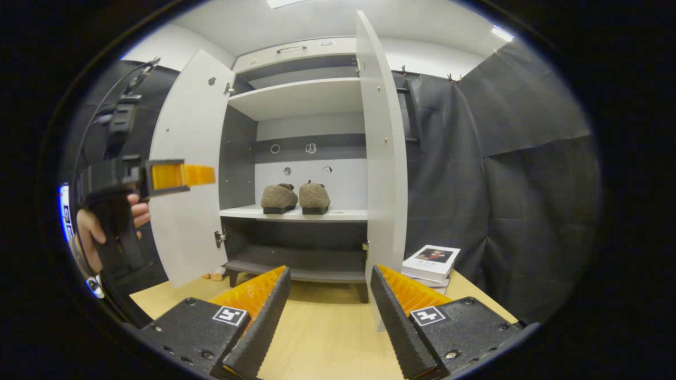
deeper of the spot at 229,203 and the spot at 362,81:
The spot at 229,203.
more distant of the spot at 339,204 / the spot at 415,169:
The spot at 415,169.
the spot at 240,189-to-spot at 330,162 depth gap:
10.0 centimeters.
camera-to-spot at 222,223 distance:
49.3 centimeters.
